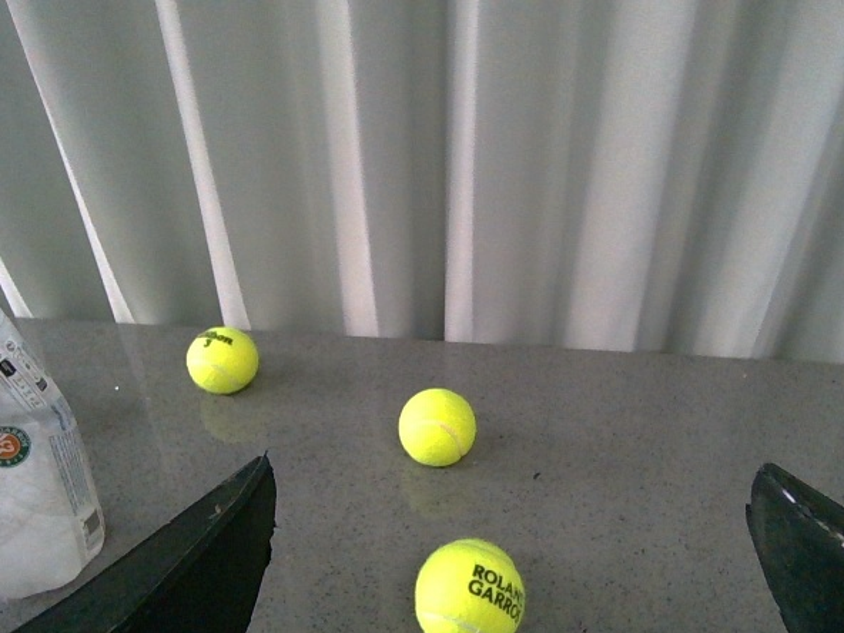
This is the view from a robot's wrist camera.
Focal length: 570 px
Operator: Compute the x-y correction (tool frame, no approach) needed to point the gripper at the tennis ball seen at (471, 595). (in mm) No need to be exact. Reply in plain English.
Robot: Depth aside, aligning with the tennis ball seen at (471, 595) needs a move of 0 millimeters left and 214 millimeters down.
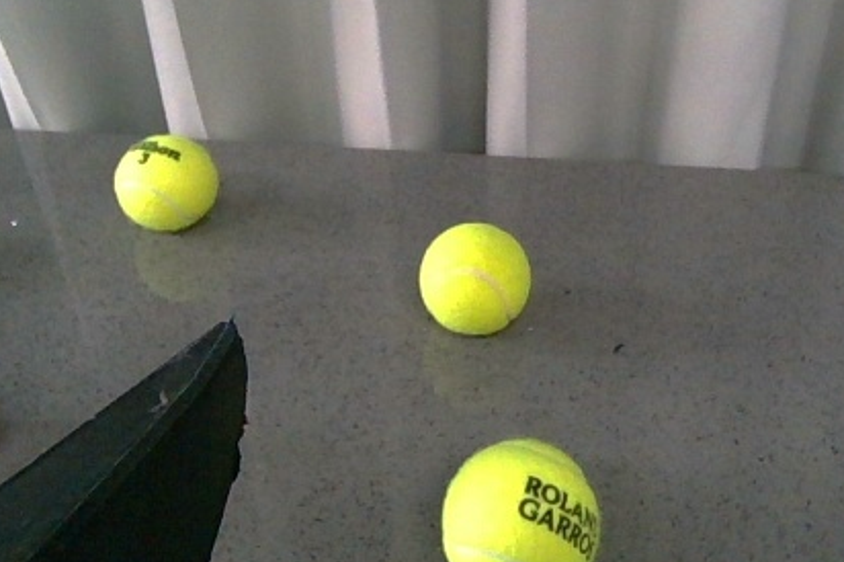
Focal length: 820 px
Operator: Compute the x-y correction (tool frame, no approach) needed to point the gripper at the tennis ball seen at (521, 522). (in mm) No need to be exact. Reply in plain English.
Robot: Depth aside, aligning with the tennis ball seen at (521, 522) needs a move of 3 millimeters left and 214 millimeters down.
